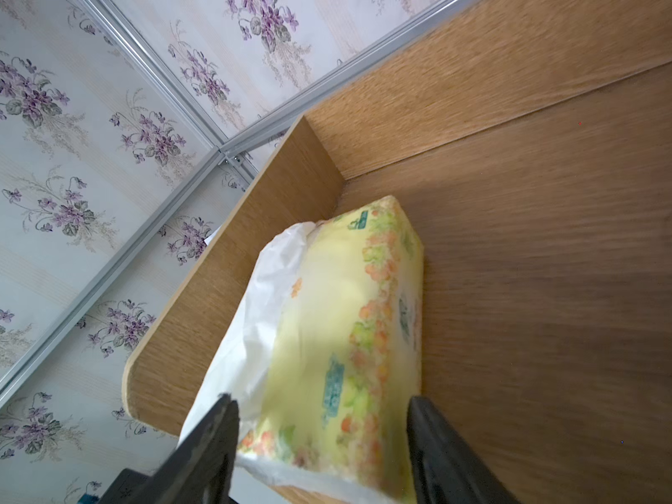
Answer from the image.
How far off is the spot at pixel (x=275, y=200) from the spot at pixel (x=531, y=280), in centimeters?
17.4 centimeters
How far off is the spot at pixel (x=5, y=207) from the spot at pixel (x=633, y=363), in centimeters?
75.9 centimeters
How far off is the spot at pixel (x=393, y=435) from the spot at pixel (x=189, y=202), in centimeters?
68.6 centimeters
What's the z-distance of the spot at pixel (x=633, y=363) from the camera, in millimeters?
101 millimeters
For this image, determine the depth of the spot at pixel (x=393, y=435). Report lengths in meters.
0.096 meters
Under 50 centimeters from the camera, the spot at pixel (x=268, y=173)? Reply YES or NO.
YES
